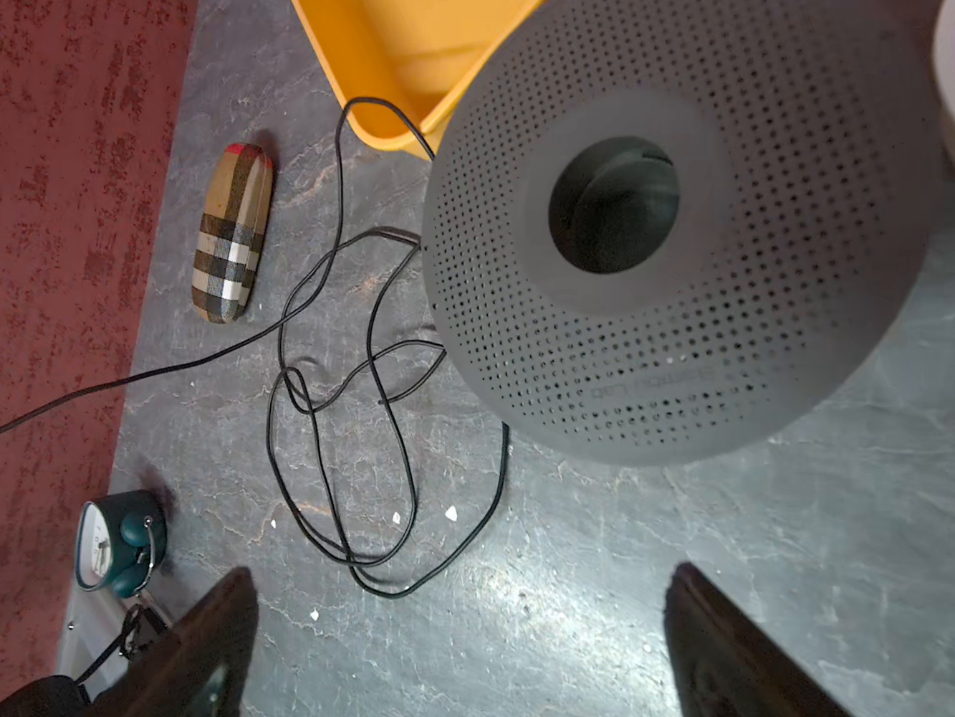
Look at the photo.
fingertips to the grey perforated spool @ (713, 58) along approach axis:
14.2 centimeters
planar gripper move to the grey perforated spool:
Right 10.0 centimeters, up 8.9 centimeters
